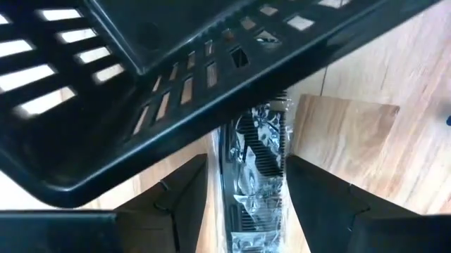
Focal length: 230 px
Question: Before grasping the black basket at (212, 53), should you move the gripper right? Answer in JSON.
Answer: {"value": false}

